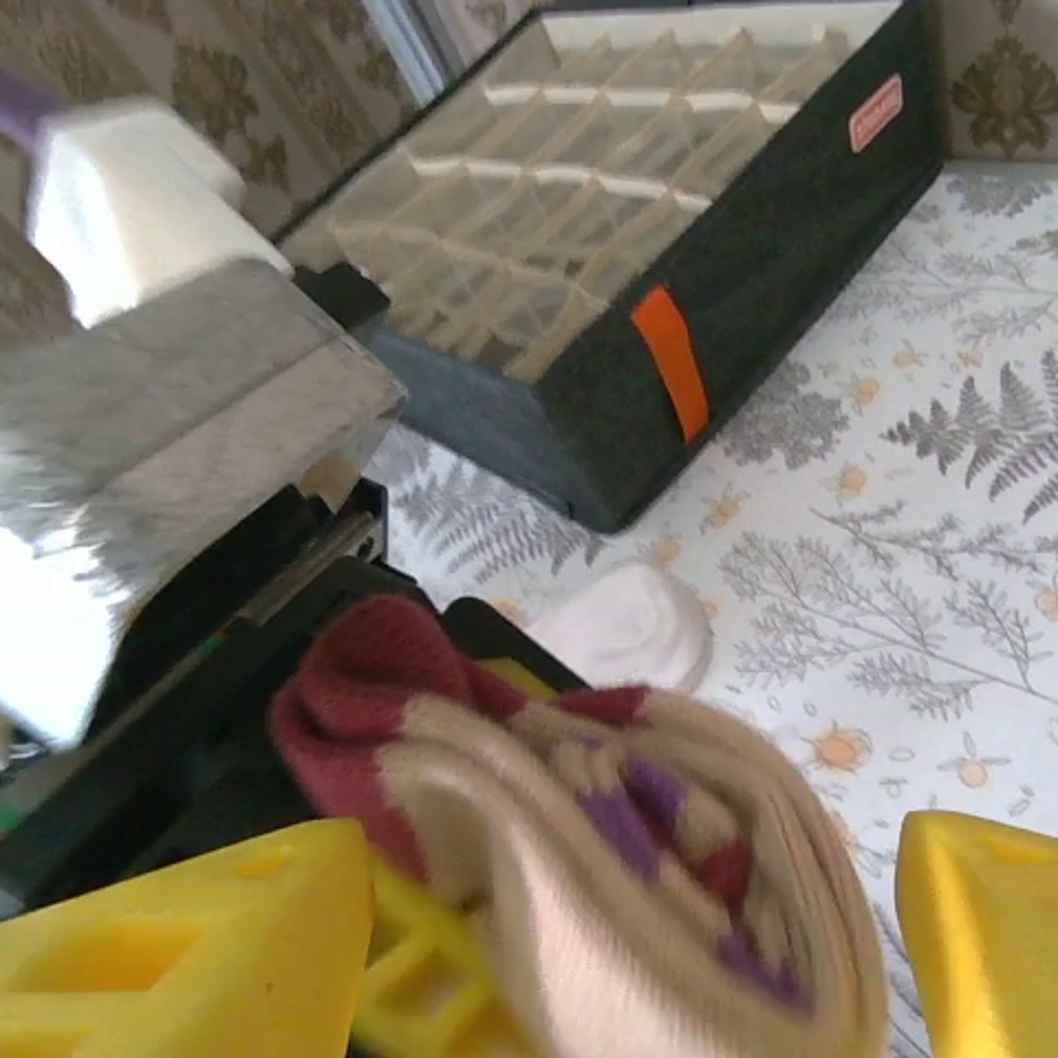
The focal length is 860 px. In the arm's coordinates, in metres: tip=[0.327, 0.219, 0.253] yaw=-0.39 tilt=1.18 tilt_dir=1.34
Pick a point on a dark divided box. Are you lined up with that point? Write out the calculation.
Dark divided box: pixel (794, 265)
Spot straight below the gripper: (669, 889)
Offset right in the picture ≈ 0.029 m
Offset up in the picture ≈ 0.362 m
Picture right, in the arm's axes = (cos(yaw), sin(yaw)) = (cos(-0.39), sin(-0.39)) = (0.925, -0.380)
Picture up, in the arm's axes = (-sin(yaw), cos(yaw)) = (0.380, 0.925)
Move = offset right × picture right + offset up × picture up = 0.029 × (0.925, -0.380) + 0.362 × (0.380, 0.925) = (0.164, 0.324) m
Target = tip + move = (0.327, 0.219) + (0.164, 0.324) = (0.491, 0.543) m
Distance to move = √(0.164² + 0.324²) = 0.363 m
Lined up (within 0.02 m)? 0.363 ≥ 0.02, so no
